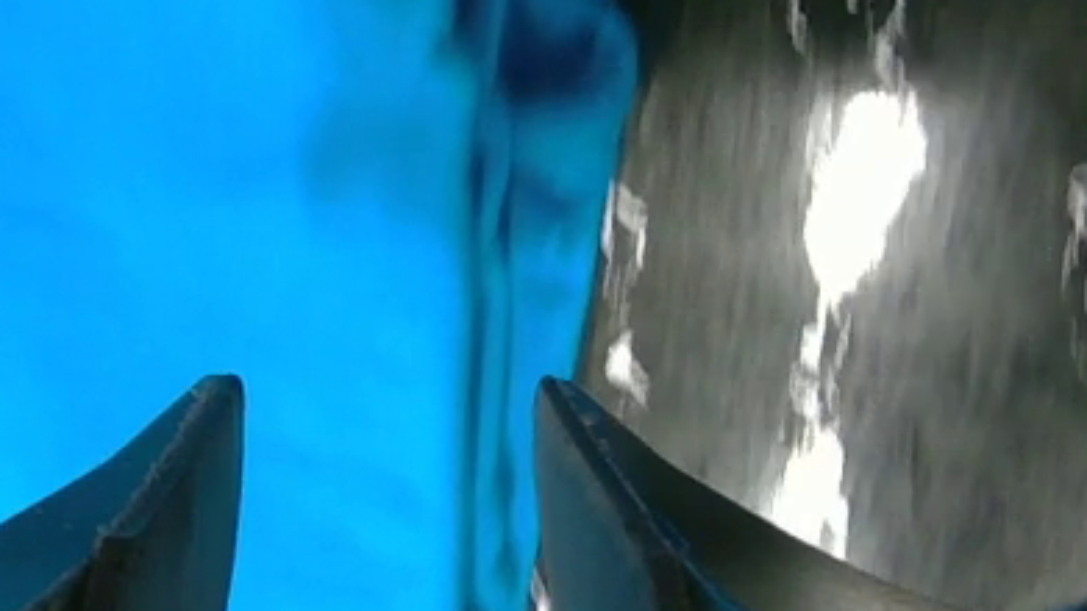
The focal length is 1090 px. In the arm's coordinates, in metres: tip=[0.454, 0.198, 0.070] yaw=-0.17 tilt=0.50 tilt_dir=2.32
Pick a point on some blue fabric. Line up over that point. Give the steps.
Blue fabric: pixel (31, 109)
Where the gripper would land: (451, 300)
Offset right in the picture: about -0.082 m
Offset up in the picture: about 0.015 m
Picture right, in the arm's axes = (cos(yaw), sin(yaw)) = (cos(-0.17), sin(-0.17)) = (0.986, -0.169)
Picture up, in the arm's axes = (-sin(yaw), cos(yaw)) = (0.169, 0.986)
Move = offset right * picture right + offset up * picture up = -0.082 * (0.986, -0.169) + 0.015 * (0.169, 0.986) = (-0.078, 0.029) m
New position = tip + move = (0.454, 0.198) + (-0.078, 0.029) = (0.376, 0.227) m
Distance to move = sqrt((-0.078)^2 + 0.029^2) = 0.083 m
Lined up to begin with (within 0.02 m)? 0.083 >= 0.02, so no
